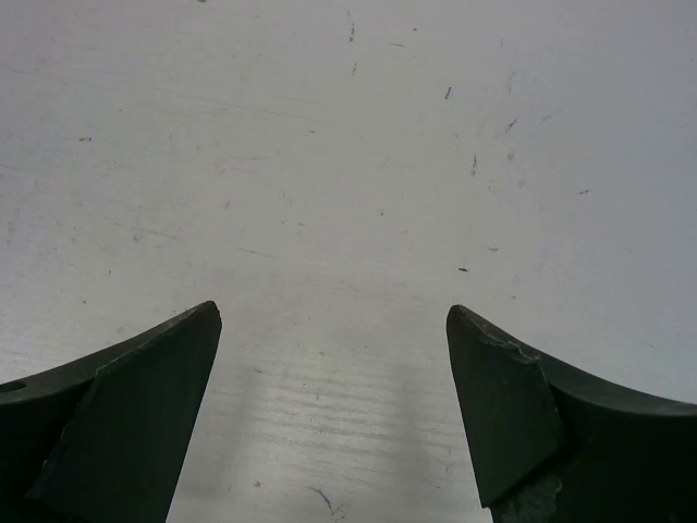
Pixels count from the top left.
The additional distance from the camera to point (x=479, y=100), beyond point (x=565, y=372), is 0.18 m.
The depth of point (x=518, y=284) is 0.22 m.
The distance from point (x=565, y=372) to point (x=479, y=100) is 0.23 m.
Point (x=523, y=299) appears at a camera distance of 0.21 m.
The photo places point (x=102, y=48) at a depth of 0.28 m.
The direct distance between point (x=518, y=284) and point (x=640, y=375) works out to 0.07 m.
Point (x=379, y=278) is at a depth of 0.21 m.
